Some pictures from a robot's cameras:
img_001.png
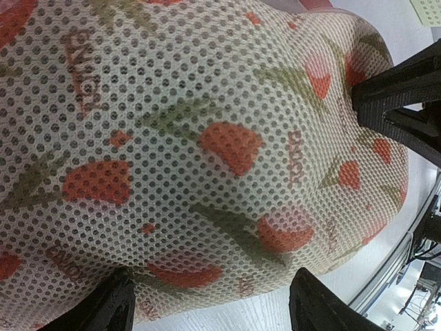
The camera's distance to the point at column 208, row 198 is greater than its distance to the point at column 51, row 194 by 2.2 centimetres.
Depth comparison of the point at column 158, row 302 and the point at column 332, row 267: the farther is the point at column 332, row 267.
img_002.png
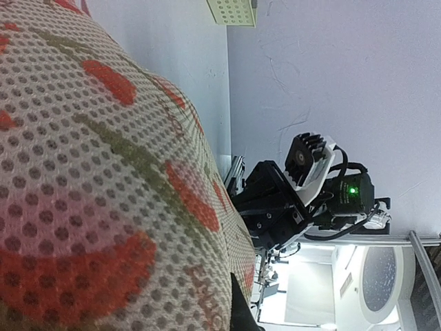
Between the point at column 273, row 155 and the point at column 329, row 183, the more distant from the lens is the point at column 273, row 155.
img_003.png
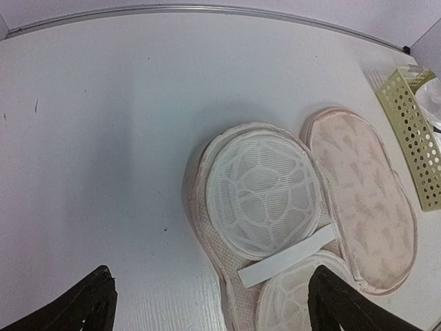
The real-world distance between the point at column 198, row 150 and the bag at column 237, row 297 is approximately 17.8 centimetres.
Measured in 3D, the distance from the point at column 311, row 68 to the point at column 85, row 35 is 40.2 centimetres.
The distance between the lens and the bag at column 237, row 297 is 22.8 centimetres.
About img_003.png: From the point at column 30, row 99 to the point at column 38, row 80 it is 3.5 centimetres.
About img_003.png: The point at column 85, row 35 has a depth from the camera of 32.5 centimetres.
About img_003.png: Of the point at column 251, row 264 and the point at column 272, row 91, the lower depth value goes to the point at column 251, row 264.
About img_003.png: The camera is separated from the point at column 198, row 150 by 28.9 centimetres.
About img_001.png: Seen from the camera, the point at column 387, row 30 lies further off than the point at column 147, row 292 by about 11.9 centimetres.
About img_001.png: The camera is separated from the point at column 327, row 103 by 9.9 centimetres.
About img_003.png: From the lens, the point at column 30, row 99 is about 27.2 centimetres away.
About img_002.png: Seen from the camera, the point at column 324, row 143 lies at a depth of 21.2 centimetres.
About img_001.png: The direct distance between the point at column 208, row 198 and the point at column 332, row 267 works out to 9.5 centimetres.
